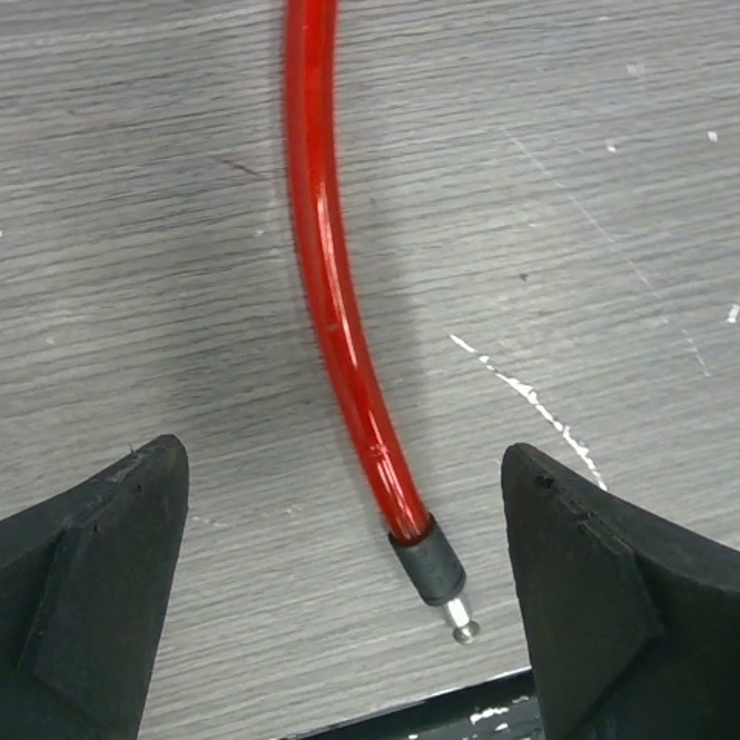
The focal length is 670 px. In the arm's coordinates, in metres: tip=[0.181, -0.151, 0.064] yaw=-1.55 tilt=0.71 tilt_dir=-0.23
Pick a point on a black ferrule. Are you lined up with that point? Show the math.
Black ferrule: at (427, 558)
Spot straight below the gripper: (307, 402)
Error right in the image ≈ 0.034 m
Error up in the image ≈ -0.046 m
Image right, in the arm's axes = (cos(yaw), sin(yaw)) = (cos(-1.55), sin(-1.55)) = (0.021, -1.000)
Image up, in the arm's axes = (-sin(yaw), cos(yaw)) = (1.000, 0.021)
Move = error right * image right + error up * image up = 0.034 * (0.021, -1.000) + (-0.046) * (1.000, 0.021) = (-0.045, -0.035) m
New position = tip + move = (0.181, -0.151) + (-0.045, -0.035) = (0.136, -0.186) m
Length of the move = sqrt((-0.045)^2 + (-0.035)^2) = 0.057 m
Lined up (within 0.02 m)? 0.057 >= 0.02, so no
